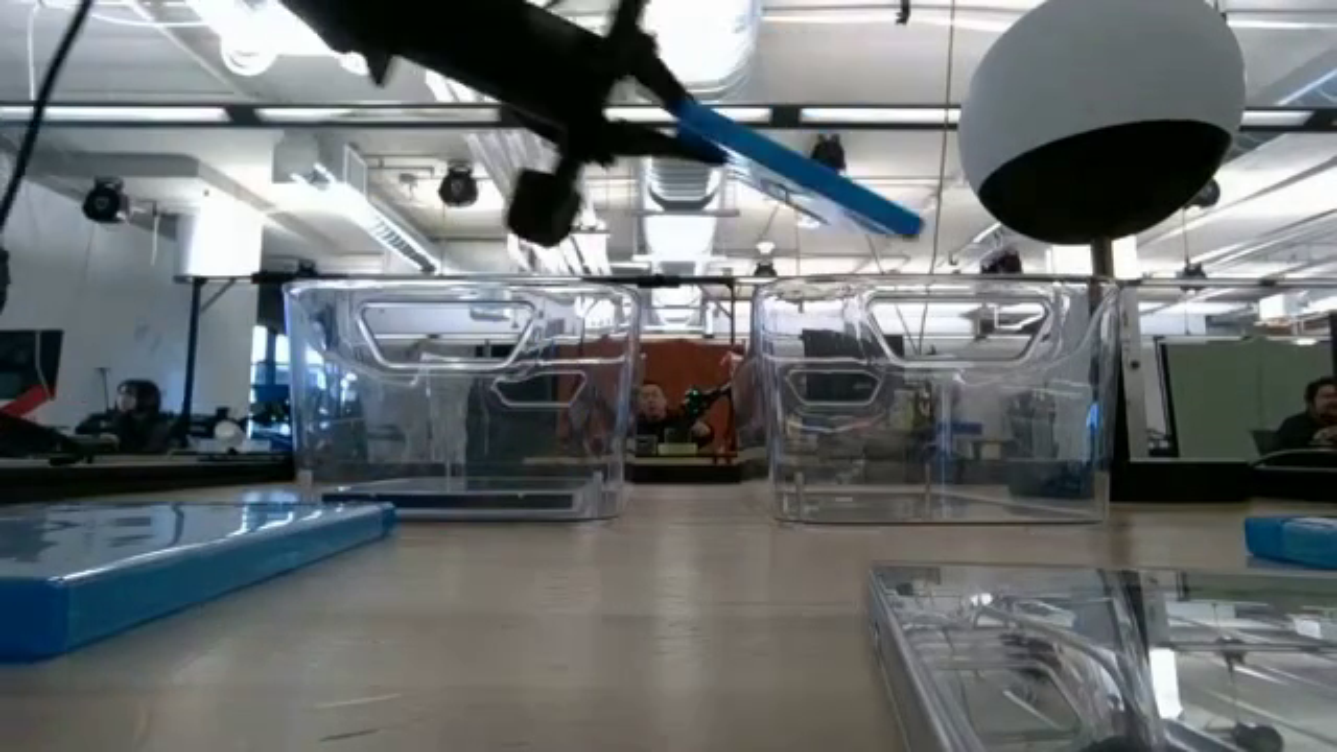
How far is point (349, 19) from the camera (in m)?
0.370
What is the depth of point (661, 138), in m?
0.395
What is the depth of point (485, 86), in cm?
39.2
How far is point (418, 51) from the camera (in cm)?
38.1
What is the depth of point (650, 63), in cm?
37.7
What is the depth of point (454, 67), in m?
0.384
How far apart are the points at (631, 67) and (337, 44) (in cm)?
18.2
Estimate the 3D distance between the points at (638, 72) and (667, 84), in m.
0.018
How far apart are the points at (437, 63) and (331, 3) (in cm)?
6.3
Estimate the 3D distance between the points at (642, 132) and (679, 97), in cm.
3.0
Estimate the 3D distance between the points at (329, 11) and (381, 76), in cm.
4.2
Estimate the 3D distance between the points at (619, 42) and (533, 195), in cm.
10.1
